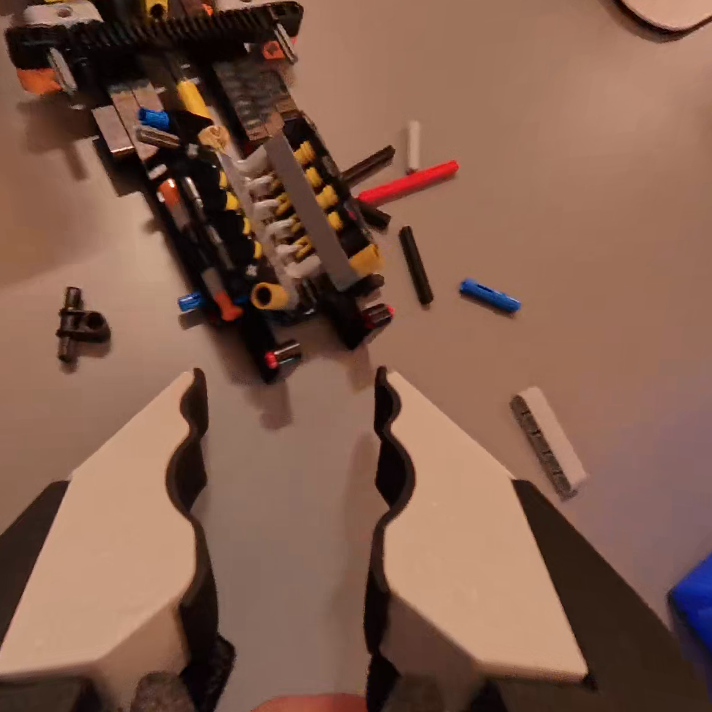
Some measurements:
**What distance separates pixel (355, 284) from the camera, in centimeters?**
Around 17.0 cm

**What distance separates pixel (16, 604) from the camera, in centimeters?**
Around 5.9 cm

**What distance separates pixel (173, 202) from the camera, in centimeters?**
Around 15.8 cm

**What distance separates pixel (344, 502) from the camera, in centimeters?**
Around 15.9 cm

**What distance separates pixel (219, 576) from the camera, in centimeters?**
Around 13.8 cm

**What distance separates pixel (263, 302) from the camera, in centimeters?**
Around 14.3 cm

